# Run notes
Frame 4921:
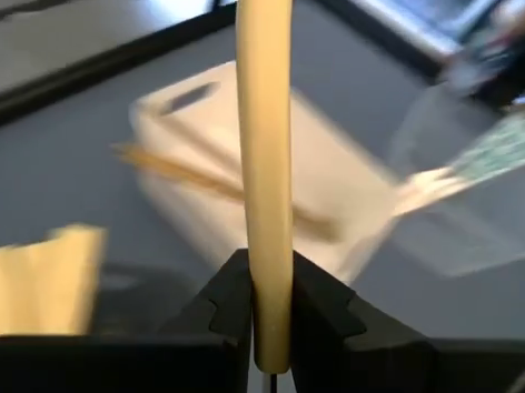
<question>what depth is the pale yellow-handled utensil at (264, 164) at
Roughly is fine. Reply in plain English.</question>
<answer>Seen from the camera, the pale yellow-handled utensil at (264, 164) lies at a depth of 3 inches.</answer>
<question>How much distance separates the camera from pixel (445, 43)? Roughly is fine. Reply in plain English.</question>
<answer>The image puts pixel (445, 43) at a depth of 28 inches.</answer>
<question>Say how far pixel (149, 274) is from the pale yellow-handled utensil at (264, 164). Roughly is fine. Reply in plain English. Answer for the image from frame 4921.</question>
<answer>The pale yellow-handled utensil at (264, 164) lies at a distance from pixel (149, 274) of about 9 inches.</answer>
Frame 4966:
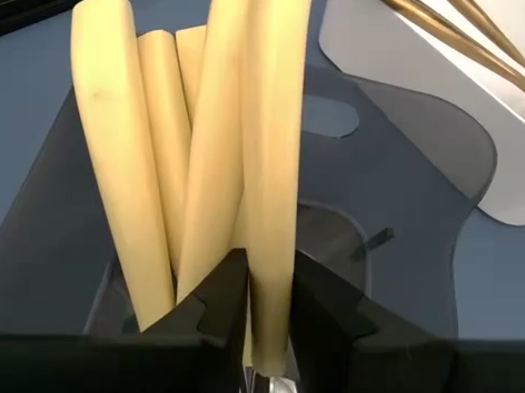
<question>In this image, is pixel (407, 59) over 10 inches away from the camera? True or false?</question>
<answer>False.</answer>
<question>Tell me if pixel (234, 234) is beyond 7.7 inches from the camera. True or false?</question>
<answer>False.</answer>
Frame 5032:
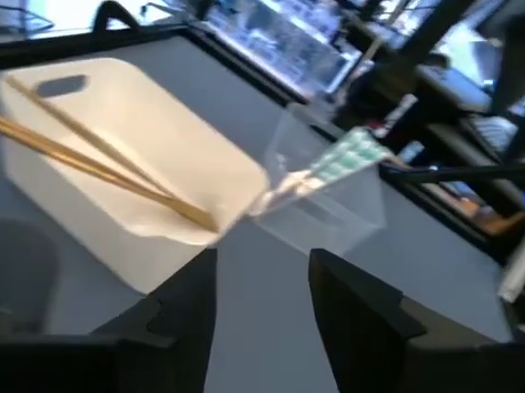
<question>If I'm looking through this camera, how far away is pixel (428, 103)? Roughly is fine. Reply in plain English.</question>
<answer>The range from the camera to pixel (428, 103) is 39 inches.</answer>
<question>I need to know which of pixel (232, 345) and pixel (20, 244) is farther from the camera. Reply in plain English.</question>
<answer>Of pixel (232, 345) and pixel (20, 244), the one with the larger depth is pixel (232, 345).</answer>
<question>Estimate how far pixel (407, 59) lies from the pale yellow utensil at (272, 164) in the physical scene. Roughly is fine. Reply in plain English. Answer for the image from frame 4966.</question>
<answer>A straight line from the pale yellow utensil at (272, 164) to pixel (407, 59) would be 6 inches long.</answer>
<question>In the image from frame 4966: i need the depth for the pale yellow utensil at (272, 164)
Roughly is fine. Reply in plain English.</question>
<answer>The depth of the pale yellow utensil at (272, 164) is 3 inches.</answer>
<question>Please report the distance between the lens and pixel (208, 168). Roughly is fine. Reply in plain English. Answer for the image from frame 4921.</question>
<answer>From where the picture was taken, pixel (208, 168) is about 11 inches away.</answer>
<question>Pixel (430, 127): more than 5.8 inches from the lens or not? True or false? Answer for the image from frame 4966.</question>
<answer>True.</answer>
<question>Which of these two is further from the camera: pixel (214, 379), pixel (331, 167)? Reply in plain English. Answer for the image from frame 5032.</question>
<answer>Of the two, pixel (214, 379) and pixel (331, 167), the farther is pixel (331, 167).</answer>
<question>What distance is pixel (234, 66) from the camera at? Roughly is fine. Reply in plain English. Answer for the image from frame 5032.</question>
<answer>The estimated depth of pixel (234, 66) from the camera is 27 inches.</answer>
